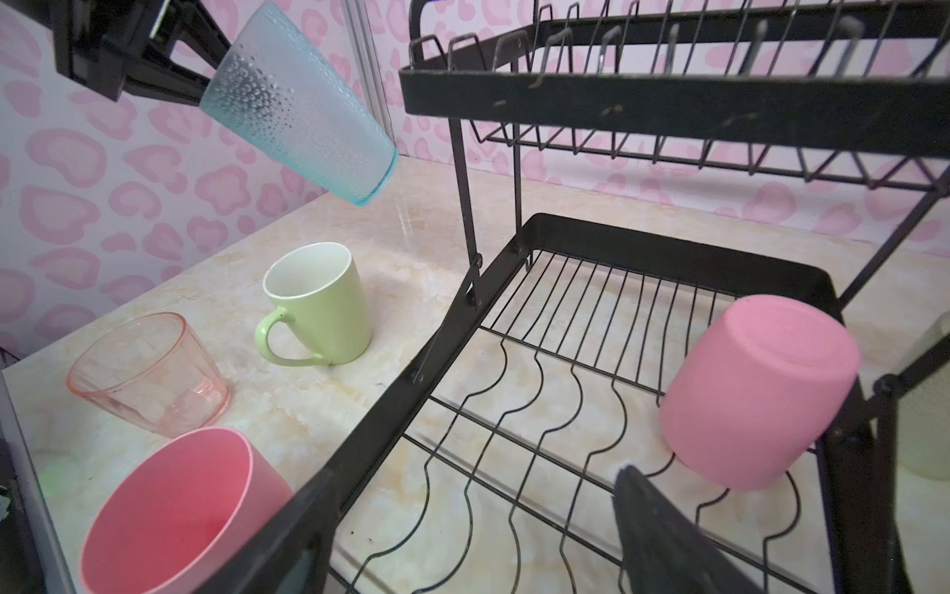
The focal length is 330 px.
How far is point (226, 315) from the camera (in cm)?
44.6
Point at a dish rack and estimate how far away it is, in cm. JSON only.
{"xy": [595, 300], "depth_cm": 39.3}
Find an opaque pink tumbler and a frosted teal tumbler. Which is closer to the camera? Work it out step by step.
Opaque pink tumbler: pixel (760, 386), depth ≈ 17.6 cm
Frosted teal tumbler: pixel (278, 95), depth ≈ 20.4 cm
Comparison: 17.6 < 20.4
Answer: opaque pink tumbler
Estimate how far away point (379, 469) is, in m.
0.280
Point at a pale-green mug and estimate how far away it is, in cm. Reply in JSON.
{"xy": [321, 265], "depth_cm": 35.6}
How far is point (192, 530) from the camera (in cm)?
22.1
